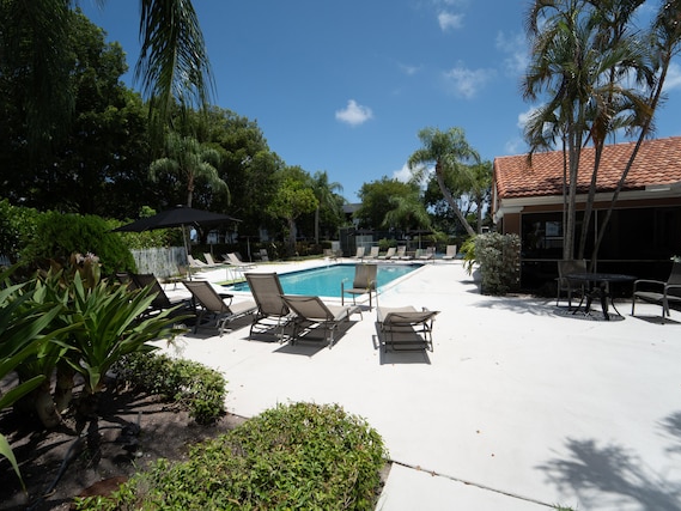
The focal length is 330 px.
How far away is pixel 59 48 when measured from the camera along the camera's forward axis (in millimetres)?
4863

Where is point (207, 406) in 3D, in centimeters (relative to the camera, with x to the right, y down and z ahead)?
(-115, 130, 279)

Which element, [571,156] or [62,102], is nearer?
[62,102]

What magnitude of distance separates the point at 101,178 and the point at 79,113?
4.68 m

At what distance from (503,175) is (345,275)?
9024 mm

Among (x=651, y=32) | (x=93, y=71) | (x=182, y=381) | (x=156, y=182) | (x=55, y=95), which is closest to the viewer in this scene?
(x=182, y=381)

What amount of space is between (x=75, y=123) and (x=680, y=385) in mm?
25252

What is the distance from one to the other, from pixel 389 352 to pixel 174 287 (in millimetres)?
9402

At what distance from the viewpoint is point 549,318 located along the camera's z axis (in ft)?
22.8

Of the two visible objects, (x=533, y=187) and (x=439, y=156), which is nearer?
(x=533, y=187)

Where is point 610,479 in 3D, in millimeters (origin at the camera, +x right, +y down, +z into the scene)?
(1902, 1580, 2432)

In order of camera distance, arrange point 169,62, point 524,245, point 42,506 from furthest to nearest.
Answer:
point 524,245 > point 169,62 > point 42,506

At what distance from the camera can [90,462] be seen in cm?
221

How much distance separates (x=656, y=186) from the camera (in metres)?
8.84

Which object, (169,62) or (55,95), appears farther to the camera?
(55,95)

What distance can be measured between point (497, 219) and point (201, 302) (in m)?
14.2

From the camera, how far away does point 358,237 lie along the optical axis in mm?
30574

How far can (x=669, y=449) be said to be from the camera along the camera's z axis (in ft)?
9.16

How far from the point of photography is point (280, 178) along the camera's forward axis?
2790cm

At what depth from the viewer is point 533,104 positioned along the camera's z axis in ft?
28.8

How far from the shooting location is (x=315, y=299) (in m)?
5.12

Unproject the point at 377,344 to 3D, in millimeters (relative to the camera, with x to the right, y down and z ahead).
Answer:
(582, 1419, 5330)

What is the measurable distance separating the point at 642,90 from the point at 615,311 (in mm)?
5107
